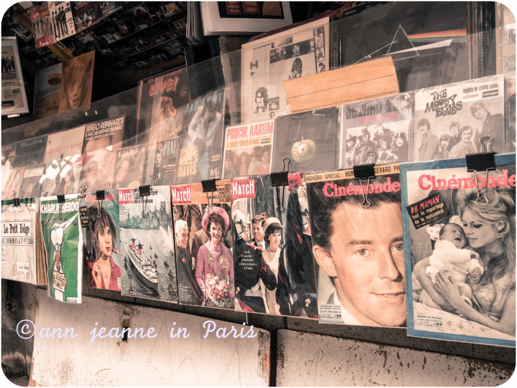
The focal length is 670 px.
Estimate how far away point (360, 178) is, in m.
1.378
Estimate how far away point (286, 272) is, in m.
1.525
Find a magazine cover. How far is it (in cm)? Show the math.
Position in the image: (358, 246)
Endpoints: (351, 170), (365, 325)
Size in pixels = √((365 − 351)² + (325 − 170)²) = 156 px
Real size ≈ 32.3 cm
Depth = focal length × real size ÷ size in pixels = 670 × 32.3 ÷ 156 = 138.7 cm
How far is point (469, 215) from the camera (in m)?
1.266
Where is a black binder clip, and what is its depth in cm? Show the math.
Position in the image: (481, 165)
Endpoints: (478, 205), (483, 136)
Size in pixels = √((483 − 478)² + (205 − 136)²) = 69 px
Real size ≈ 12.9 cm
Depth = focal length × real size ÷ size in pixels = 670 × 12.9 ÷ 69 = 125.3 cm
